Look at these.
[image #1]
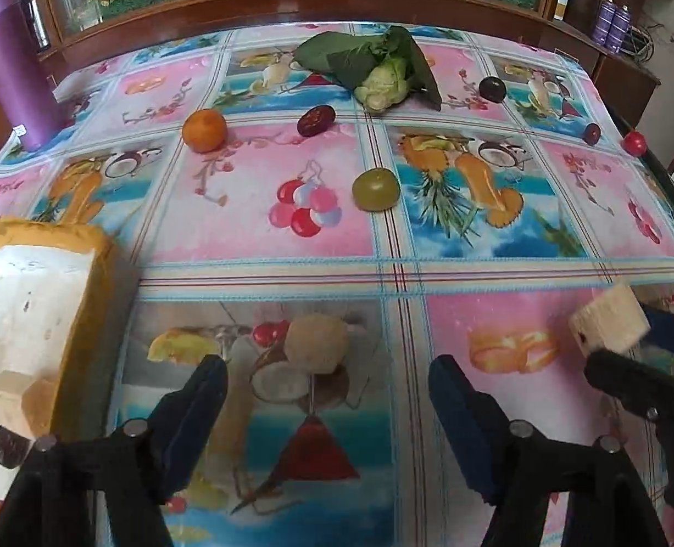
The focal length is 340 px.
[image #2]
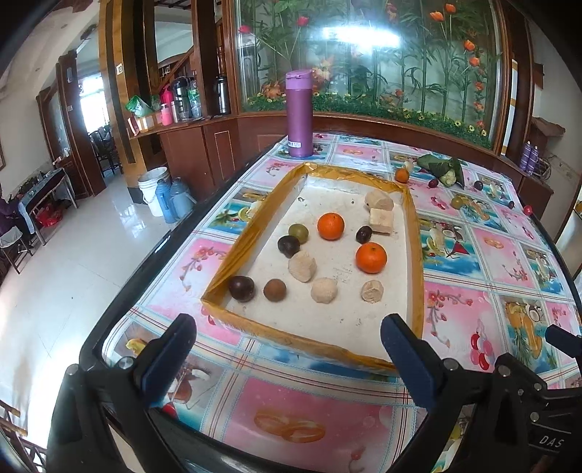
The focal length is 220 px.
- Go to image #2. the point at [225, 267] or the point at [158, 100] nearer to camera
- The point at [225, 267].
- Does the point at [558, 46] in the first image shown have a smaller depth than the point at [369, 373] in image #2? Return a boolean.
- False
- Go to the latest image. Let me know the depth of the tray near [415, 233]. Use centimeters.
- 24.2 centimetres.
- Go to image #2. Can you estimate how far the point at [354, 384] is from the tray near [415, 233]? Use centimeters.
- 18.8 centimetres.
